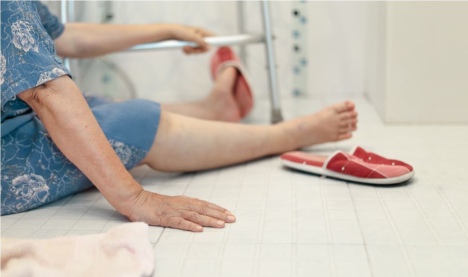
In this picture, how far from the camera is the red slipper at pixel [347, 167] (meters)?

1.37 m.

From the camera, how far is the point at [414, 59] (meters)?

1.67 m.

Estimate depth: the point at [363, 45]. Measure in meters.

2.06 m.

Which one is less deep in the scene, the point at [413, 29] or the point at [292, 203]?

The point at [292, 203].

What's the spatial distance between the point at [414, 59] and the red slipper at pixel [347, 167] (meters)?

0.42 m.

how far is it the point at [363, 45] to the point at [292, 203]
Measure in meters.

0.88 m.

